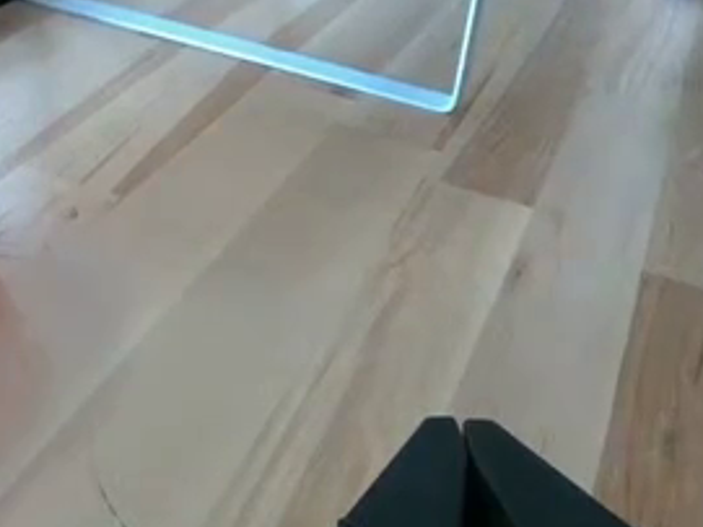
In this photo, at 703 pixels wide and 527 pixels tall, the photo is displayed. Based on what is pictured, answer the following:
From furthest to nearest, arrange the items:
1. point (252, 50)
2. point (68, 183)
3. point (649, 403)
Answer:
1. point (252, 50)
2. point (68, 183)
3. point (649, 403)

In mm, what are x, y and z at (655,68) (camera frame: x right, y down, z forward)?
(154, -98, 424)

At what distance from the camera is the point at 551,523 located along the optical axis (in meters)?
0.074

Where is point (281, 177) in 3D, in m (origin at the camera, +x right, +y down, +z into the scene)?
(-0.025, -0.031, 0.312)

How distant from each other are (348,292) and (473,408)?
5.8 cm

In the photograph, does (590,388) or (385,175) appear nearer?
(590,388)

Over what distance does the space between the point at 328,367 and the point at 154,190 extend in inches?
4.02

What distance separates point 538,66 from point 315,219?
0.175 meters

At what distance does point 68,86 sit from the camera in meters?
0.352

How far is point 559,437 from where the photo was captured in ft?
0.734

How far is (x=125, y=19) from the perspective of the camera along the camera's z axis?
0.402m

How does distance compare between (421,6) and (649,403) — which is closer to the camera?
(649,403)

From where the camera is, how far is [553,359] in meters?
0.248

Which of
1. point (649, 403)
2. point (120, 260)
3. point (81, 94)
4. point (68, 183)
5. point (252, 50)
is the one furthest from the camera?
point (252, 50)

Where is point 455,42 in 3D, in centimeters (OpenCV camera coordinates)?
(5.2, -10.9, 42.3)

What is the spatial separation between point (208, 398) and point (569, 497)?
15.7 centimetres

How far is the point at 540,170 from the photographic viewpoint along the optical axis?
1.097ft

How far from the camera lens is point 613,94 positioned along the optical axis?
0.395 m

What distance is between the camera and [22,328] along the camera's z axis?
0.787ft

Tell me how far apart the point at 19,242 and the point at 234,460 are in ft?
0.364

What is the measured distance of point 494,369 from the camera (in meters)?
0.243

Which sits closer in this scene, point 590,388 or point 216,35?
point 590,388
